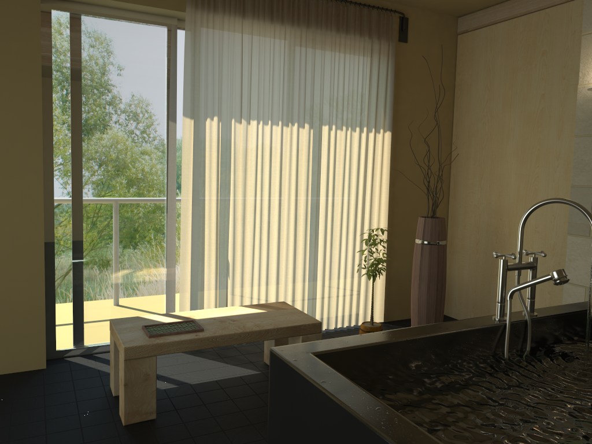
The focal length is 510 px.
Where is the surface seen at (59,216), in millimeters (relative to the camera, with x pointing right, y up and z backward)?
(-1542, -15, -3339)

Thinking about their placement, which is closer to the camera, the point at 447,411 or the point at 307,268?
the point at 447,411

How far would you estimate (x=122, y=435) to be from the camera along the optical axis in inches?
96.4

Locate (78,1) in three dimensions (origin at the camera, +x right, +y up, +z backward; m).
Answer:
(-1.38, 1.35, -3.25)

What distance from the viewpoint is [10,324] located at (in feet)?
10.2

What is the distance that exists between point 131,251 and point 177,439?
1.51 metres

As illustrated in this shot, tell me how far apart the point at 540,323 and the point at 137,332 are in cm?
196

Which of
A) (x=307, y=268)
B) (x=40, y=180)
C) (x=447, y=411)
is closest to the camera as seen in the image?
(x=447, y=411)

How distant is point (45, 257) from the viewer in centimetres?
331

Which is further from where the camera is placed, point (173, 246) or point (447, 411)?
point (173, 246)

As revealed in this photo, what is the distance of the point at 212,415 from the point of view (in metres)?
2.67

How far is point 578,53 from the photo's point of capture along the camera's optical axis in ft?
11.5

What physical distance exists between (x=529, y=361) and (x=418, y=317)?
1852 millimetres

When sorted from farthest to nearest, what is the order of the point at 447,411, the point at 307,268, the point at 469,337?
the point at 307,268 → the point at 469,337 → the point at 447,411

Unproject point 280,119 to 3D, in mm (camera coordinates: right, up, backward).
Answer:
(-113, 695, -3779)

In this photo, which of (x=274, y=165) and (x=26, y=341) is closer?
(x=26, y=341)

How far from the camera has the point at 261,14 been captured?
3.62 metres

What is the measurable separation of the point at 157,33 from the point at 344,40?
140 centimetres

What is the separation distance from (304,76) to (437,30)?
4.60 feet

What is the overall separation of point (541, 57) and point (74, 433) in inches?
151

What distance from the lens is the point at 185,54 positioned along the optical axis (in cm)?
341

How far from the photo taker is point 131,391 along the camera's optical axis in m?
2.54

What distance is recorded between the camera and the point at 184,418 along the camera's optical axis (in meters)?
2.62
